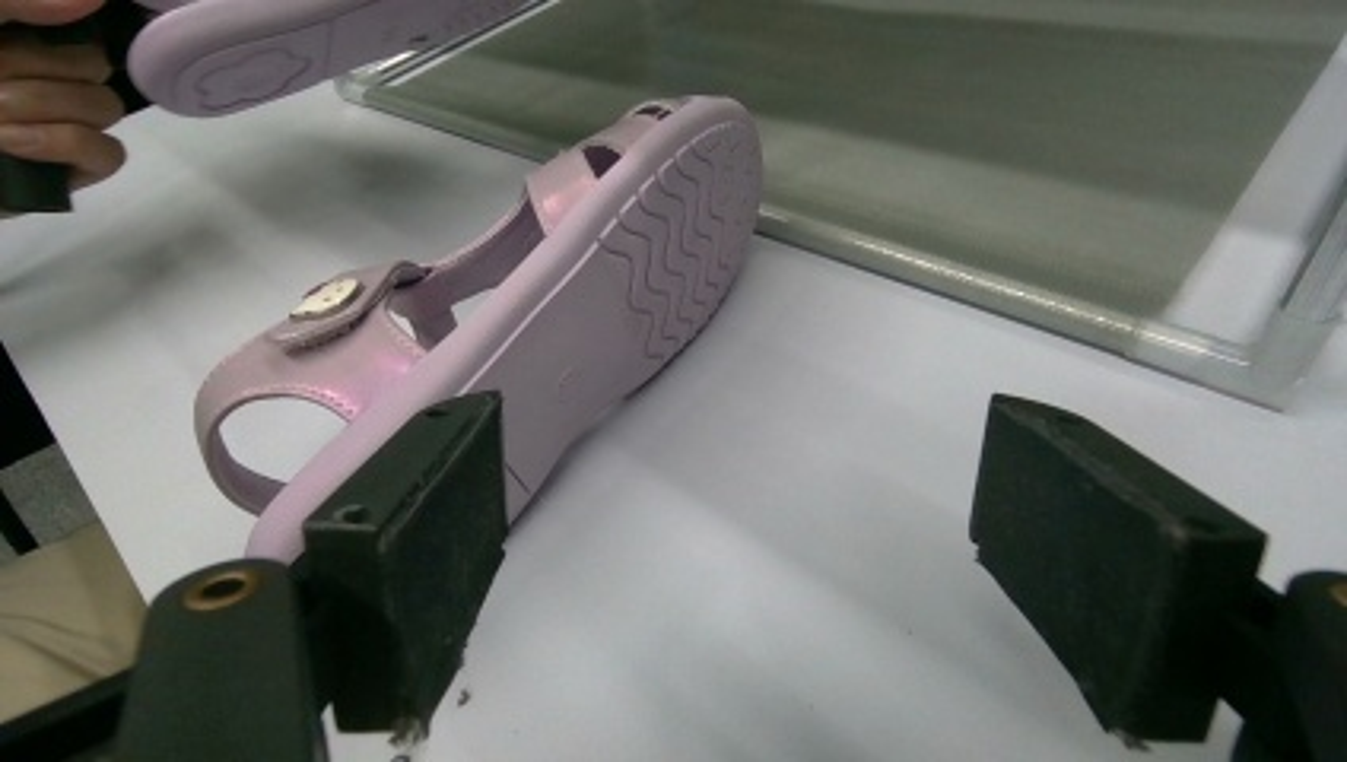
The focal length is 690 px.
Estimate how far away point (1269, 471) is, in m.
0.152
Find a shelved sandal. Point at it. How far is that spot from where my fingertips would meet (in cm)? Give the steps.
Where the fingertips would meet: pixel (727, 420), depth ≈ 11.2 cm
Shelved sandal: pixel (611, 261), depth ≈ 16.4 cm
Forward = object depth - fingertip depth = 16.4 - 11.2 = 5.2 cm
Right of the fingertips ≈ -2.3 cm
Down from the fingertips ≈ -3.5 cm
Straight-line distance = √(forward² + right² + down²) = √(5.2² + (-2.3)² + (-3.5)²) = 6.7 cm
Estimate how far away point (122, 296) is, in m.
0.317
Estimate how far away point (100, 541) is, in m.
0.323
